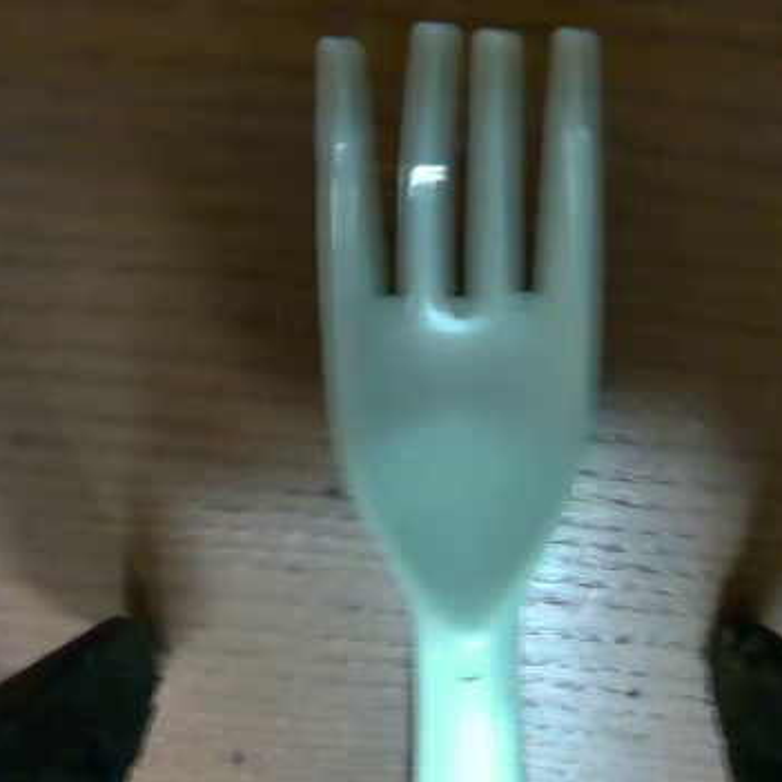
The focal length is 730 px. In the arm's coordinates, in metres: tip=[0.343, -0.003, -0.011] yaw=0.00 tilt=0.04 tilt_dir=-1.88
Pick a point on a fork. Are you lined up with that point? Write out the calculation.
Fork: at (460, 375)
Where the gripper would land: (417, 658)
Gap right in the picture: about 0.004 m
Gap up in the picture: about 0.044 m
Picture right, in the arm's axes = (cos(yaw), sin(yaw)) = (cos(0.00), sin(0.00)) = (1.000, 0.000)
Picture up, in the arm's axes = (-sin(yaw), cos(yaw)) = (0.000, 1.000)
Move = gap right * picture right + gap up * picture up = 0.004 * (1.000, 0.000) + 0.044 * (0.000, 1.000) = (0.004, 0.044) m
New position = tip + move = (0.343, -0.003) + (0.004, 0.044) = (0.347, 0.041) m
Length of the move = sqrt(0.004^2 + 0.044^2) = 0.044 m
Lined up (within 0.02 m)? 0.044 >= 0.02, so no
